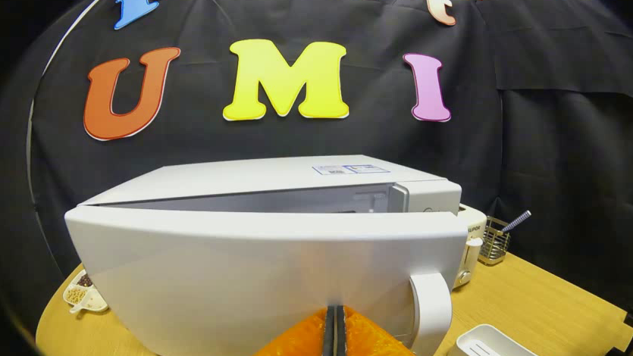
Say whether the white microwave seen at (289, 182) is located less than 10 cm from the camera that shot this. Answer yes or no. no
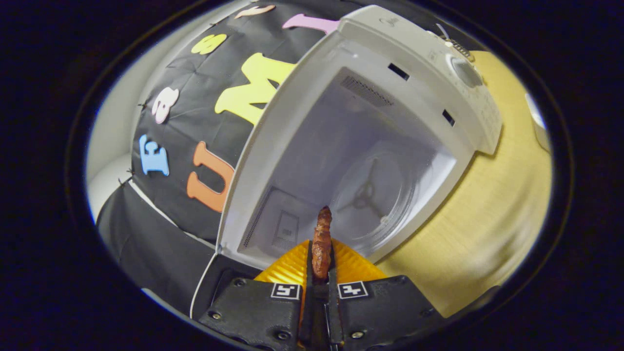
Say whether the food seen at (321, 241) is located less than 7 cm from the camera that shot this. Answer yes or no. no
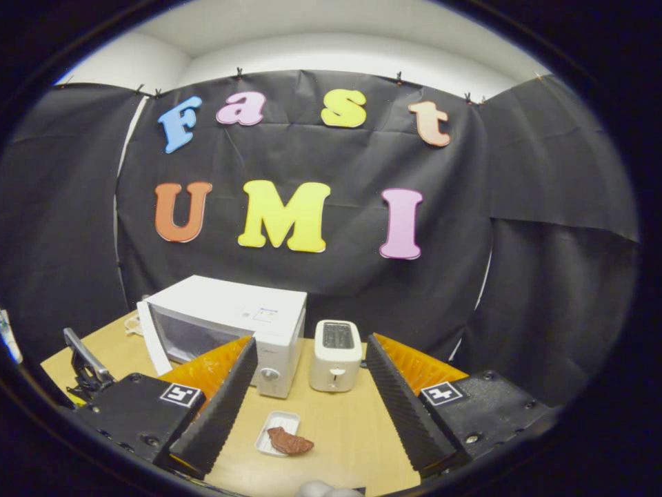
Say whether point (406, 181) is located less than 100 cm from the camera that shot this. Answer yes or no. yes
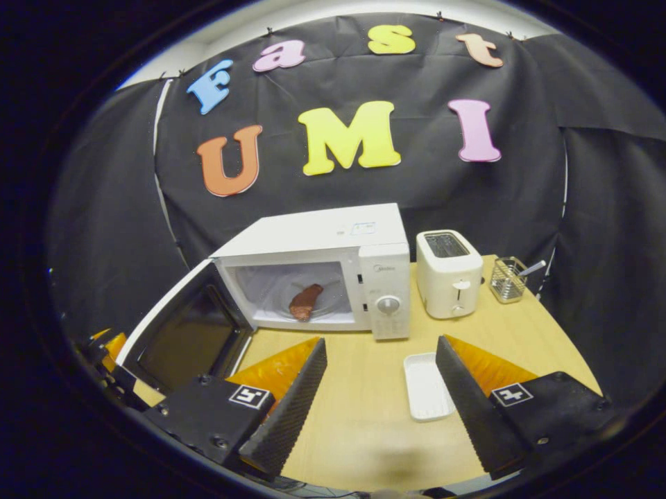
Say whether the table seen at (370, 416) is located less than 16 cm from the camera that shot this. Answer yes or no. no
